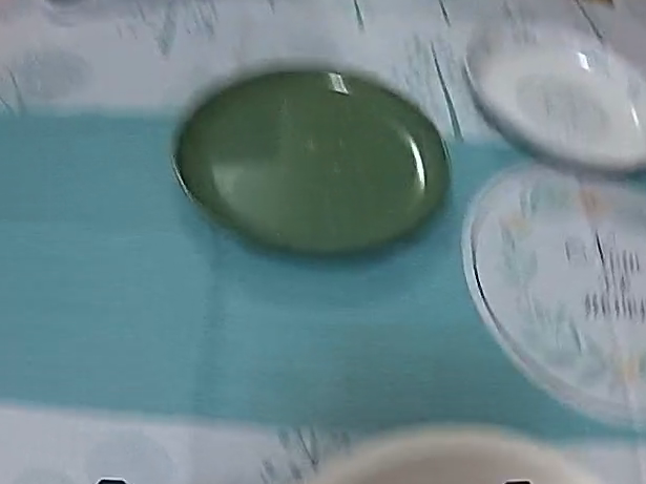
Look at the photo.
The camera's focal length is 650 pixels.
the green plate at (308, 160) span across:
17.1 cm
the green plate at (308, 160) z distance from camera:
40.7 cm
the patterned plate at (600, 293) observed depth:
37.8 cm
